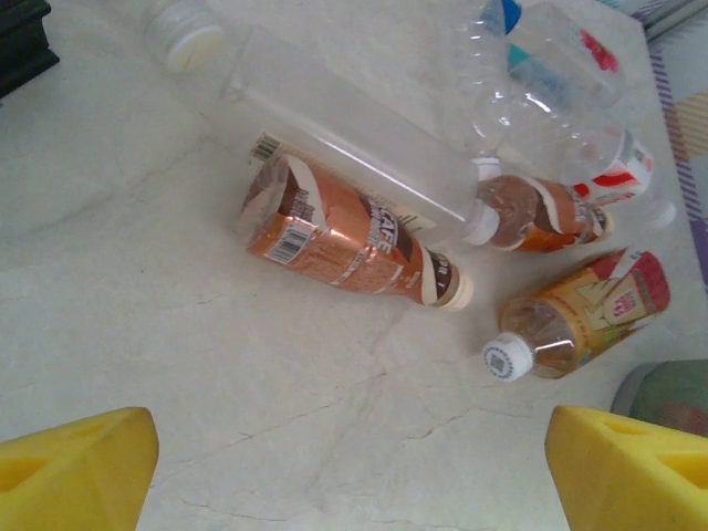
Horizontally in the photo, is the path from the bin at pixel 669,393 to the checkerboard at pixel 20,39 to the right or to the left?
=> Left
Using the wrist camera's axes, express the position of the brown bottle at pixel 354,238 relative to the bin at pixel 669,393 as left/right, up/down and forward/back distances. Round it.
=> Left 28 cm / up 13 cm / back 15 cm
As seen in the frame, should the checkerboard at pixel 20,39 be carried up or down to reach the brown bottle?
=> Down
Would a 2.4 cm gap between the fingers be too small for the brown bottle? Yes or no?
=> Yes
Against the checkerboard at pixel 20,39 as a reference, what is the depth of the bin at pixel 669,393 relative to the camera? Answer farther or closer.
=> Farther
